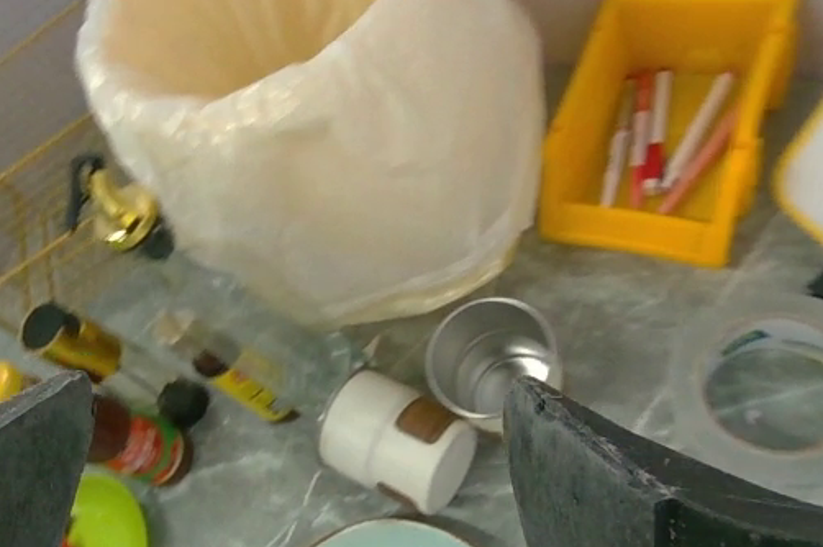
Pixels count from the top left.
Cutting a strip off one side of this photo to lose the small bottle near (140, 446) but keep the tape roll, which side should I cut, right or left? left
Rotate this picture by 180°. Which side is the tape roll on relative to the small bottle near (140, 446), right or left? left
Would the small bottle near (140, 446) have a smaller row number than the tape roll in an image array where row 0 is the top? no
